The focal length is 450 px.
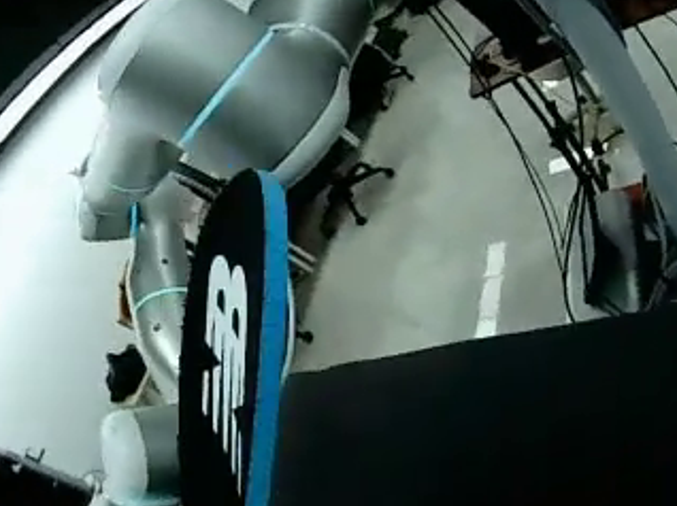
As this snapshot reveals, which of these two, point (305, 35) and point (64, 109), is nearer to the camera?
point (305, 35)

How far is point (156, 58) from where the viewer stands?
27.5 cm

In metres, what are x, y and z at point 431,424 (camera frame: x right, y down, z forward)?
(0.137, 0.234, 0.596)

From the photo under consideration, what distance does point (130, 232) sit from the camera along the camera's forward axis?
0.571 metres

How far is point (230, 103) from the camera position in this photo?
0.988 ft

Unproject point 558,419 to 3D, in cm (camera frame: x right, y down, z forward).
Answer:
(26.0, 17.1, 44.7)

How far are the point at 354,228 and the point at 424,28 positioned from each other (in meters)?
3.053

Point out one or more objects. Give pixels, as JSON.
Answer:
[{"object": "insole", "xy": [230, 379]}]

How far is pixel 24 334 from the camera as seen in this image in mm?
2423

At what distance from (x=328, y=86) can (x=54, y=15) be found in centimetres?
385.5

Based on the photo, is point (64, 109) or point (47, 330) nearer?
point (47, 330)

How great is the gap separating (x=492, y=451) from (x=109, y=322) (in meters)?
2.917

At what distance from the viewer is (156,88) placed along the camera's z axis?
285mm

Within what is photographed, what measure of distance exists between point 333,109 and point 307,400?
68.1cm

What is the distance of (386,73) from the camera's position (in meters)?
4.182

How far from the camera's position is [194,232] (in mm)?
3204

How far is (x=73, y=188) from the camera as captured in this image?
2.949 meters

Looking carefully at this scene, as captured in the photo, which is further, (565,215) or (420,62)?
(420,62)
